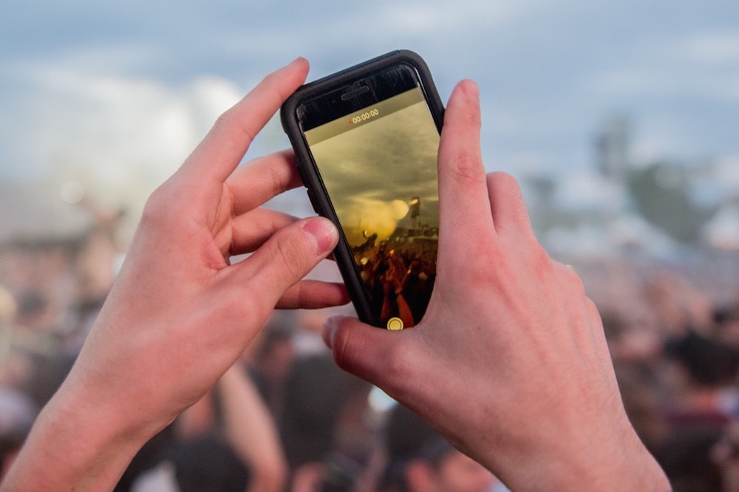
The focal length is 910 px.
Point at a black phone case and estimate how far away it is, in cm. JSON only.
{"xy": [311, 167], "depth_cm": 41.1}
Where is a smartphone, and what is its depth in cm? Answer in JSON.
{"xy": [375, 179], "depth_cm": 41.6}
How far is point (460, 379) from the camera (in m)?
0.343
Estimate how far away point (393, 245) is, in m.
0.413
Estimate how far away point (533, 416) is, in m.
0.335
